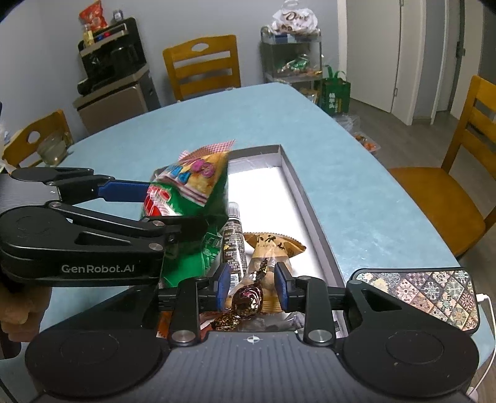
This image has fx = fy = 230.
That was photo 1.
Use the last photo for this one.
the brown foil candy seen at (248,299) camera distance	15.3cm
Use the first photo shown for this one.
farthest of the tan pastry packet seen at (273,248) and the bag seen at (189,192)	the tan pastry packet
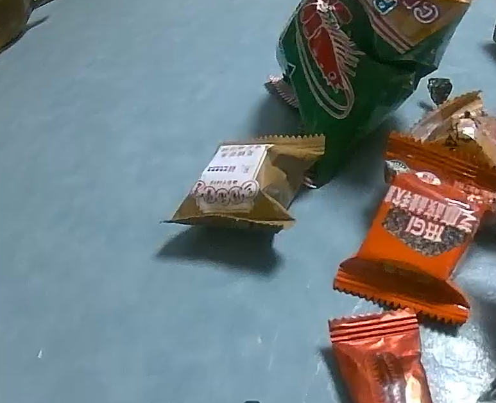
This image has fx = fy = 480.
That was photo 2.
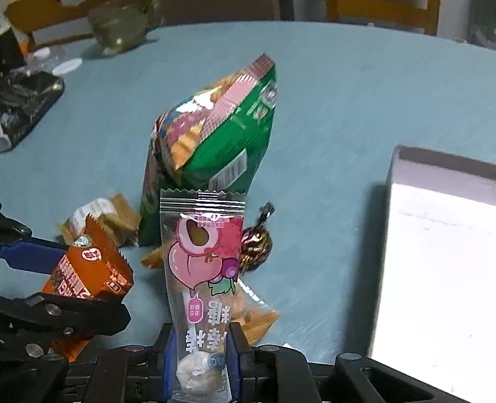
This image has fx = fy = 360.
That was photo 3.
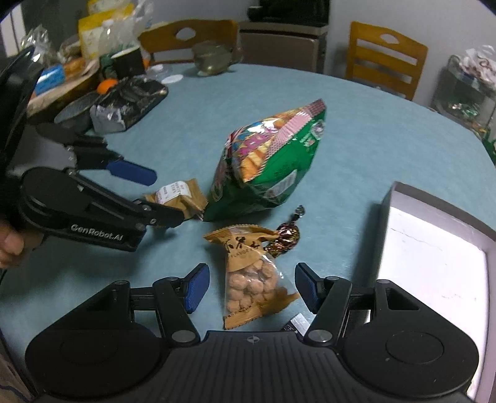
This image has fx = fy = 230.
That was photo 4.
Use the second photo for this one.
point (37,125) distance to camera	33.2cm
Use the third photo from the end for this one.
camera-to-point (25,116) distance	34.8cm
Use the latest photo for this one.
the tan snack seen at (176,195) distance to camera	21.8cm
